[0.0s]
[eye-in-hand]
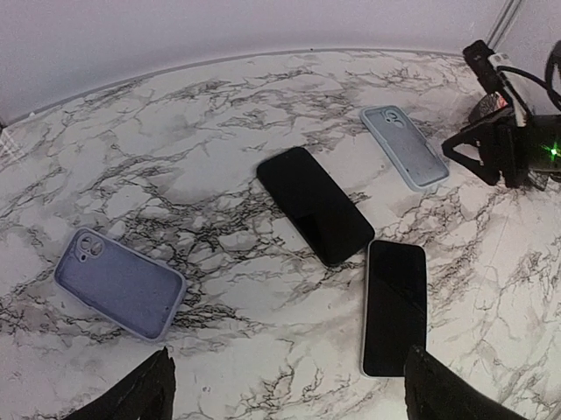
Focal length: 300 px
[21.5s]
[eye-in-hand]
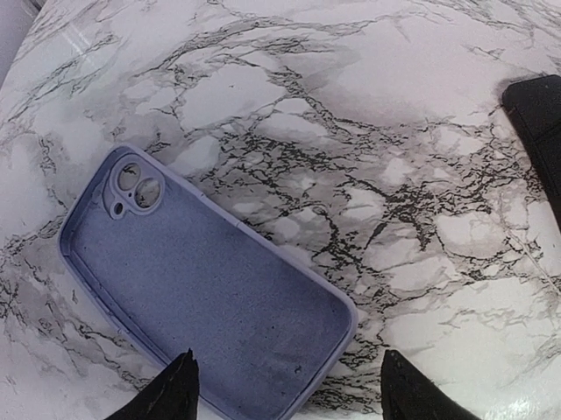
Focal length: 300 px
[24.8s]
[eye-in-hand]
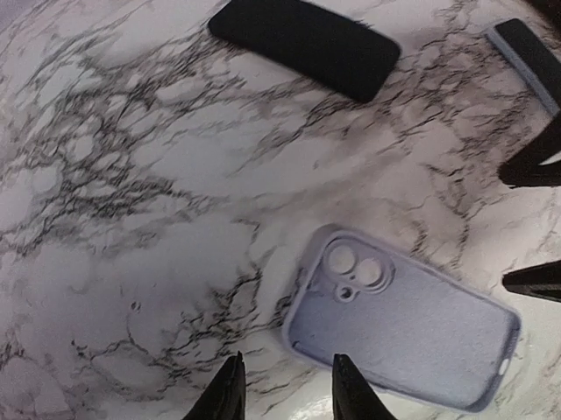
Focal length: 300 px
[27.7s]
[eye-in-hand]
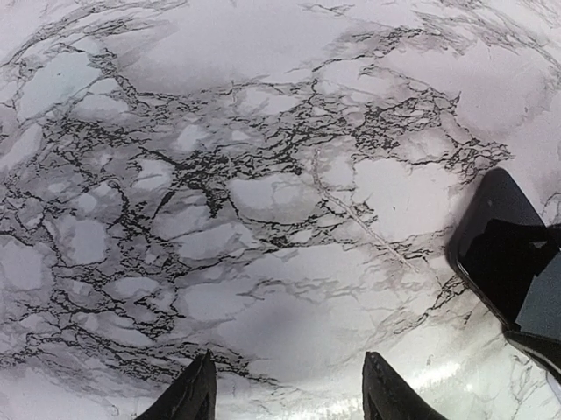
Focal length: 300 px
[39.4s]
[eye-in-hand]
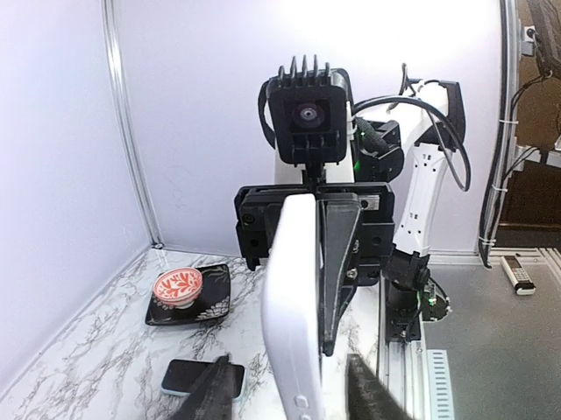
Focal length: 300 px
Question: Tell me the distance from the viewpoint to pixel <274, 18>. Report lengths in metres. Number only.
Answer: 0.577

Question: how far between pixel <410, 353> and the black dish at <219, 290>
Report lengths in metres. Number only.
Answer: 0.432

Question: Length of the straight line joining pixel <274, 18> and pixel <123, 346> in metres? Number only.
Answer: 0.799

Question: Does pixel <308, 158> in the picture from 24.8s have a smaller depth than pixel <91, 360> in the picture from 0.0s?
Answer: Yes.

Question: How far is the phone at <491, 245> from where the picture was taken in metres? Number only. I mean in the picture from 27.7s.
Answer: 0.137

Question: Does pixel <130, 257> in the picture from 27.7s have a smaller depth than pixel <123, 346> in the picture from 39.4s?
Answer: Yes.

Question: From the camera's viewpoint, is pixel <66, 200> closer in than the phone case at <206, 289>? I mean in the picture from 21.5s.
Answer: No.

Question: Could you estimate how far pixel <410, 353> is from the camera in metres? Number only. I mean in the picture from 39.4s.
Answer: 0.459

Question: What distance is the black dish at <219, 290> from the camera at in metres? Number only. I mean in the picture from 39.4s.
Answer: 0.657

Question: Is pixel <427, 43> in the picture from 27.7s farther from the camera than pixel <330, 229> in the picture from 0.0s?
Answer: No.

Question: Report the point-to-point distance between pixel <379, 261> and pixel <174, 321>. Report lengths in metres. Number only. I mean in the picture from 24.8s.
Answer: 0.127

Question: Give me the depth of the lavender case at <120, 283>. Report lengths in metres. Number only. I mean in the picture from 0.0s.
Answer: 0.267

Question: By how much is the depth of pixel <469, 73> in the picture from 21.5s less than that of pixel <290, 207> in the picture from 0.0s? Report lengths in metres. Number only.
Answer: 0.181

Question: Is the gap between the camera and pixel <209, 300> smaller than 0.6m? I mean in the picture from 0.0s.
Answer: Yes.

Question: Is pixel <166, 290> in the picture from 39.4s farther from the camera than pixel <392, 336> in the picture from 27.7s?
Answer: Yes.

